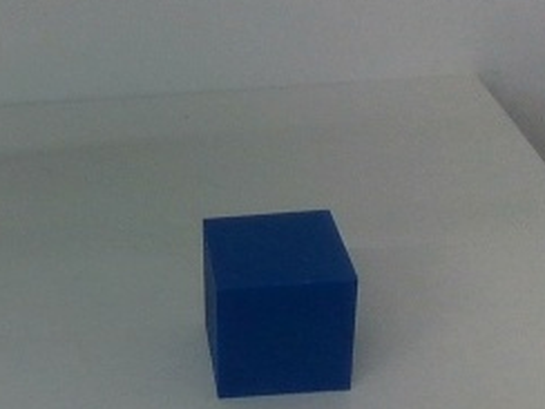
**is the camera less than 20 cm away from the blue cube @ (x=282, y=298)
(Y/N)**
N

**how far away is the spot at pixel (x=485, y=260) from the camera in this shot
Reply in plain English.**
Close to 47.6 cm.

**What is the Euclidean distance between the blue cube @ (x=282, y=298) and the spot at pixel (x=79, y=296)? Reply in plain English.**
Straight line: 11.7 cm.

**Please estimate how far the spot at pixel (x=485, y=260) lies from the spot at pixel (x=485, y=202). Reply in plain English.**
Roughly 5.4 cm.

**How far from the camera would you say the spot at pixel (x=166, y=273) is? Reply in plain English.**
It's about 46.0 cm away.

